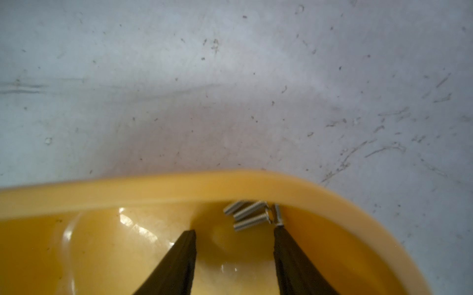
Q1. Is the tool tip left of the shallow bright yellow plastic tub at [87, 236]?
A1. No

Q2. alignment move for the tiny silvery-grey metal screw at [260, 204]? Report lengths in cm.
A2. 1.5 cm to the right, 1.3 cm up

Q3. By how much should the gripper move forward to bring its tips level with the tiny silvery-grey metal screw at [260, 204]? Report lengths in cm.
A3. 1.2 cm

